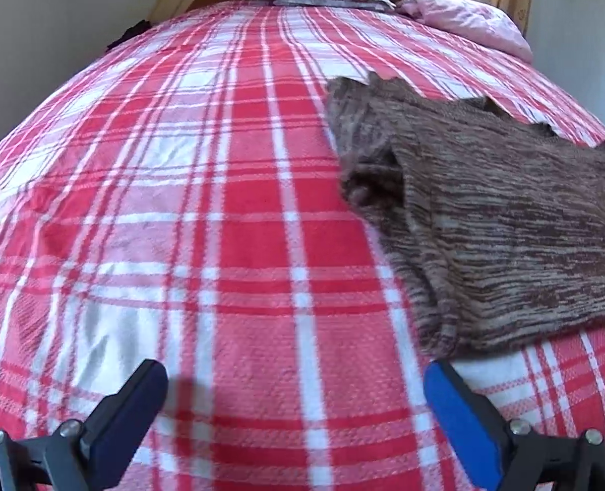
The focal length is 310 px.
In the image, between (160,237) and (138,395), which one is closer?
(138,395)

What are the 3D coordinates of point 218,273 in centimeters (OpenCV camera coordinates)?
(-3.9, 1.3, 14.0)

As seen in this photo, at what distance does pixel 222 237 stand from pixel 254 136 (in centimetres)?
10.8

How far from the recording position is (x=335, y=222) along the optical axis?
164 millimetres

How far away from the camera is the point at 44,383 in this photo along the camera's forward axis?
0.091 metres

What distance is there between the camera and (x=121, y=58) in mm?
479

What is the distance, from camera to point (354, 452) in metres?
0.090

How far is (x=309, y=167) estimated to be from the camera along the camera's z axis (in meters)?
0.198

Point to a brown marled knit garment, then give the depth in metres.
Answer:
(503, 232), 0.159 metres

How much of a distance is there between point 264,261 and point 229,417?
2.90 inches

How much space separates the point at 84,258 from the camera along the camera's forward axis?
139 mm

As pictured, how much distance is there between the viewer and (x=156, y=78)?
33.9 centimetres

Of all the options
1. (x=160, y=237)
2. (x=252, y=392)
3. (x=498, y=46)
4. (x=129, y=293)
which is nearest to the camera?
(x=252, y=392)

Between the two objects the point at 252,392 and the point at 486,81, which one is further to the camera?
the point at 486,81

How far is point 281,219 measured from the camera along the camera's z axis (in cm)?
16.5

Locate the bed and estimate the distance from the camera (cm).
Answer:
(200, 243), 15.2 cm

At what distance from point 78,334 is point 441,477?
0.165 meters

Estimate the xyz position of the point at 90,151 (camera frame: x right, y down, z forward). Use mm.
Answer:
(-187, -89, 220)

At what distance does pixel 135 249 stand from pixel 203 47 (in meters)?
0.498
